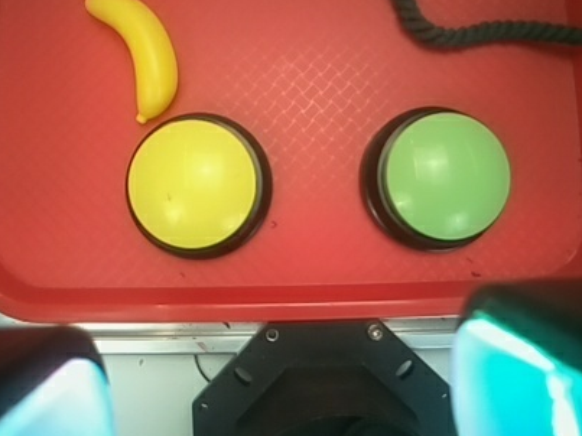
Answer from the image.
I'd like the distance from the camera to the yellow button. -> About 26.9 centimeters from the camera.
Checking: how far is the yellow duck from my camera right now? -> I don't see any yellow duck in this image.
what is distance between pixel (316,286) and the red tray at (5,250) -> It's about 20.6 centimeters.
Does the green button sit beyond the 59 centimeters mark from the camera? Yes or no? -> No.
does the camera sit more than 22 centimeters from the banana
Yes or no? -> Yes.
